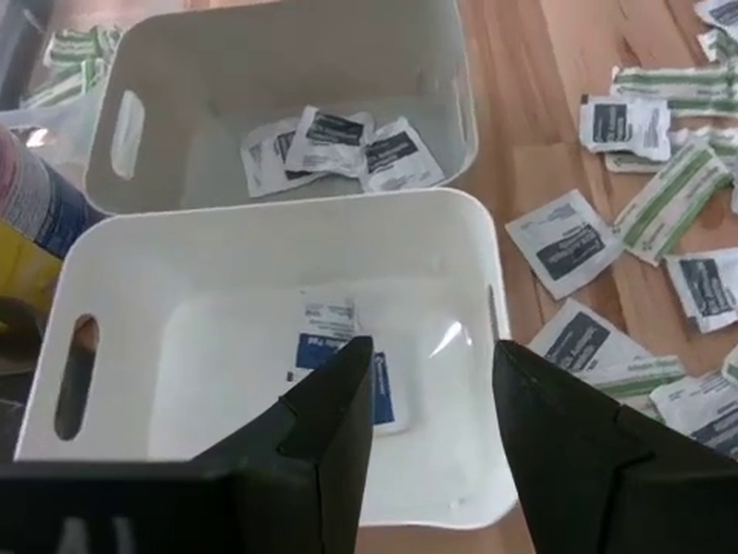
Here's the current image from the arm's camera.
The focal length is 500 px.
- Estimate, in the real 3D scene, the distance from the spot at pixel column 231, row 345 to the spot at pixel column 497, row 456. [m] Number only.
= 0.157
- Estimate, in the real 3D scene, the distance from the spot at pixel column 143, row 125 to the spot at pixel column 337, row 60. [m] Number only.
= 0.126
- Estimate, in the real 3D scene, the distance from the spot at pixel column 322, row 108 to the spot at pixel column 472, row 439. [m] Number only.
= 0.239
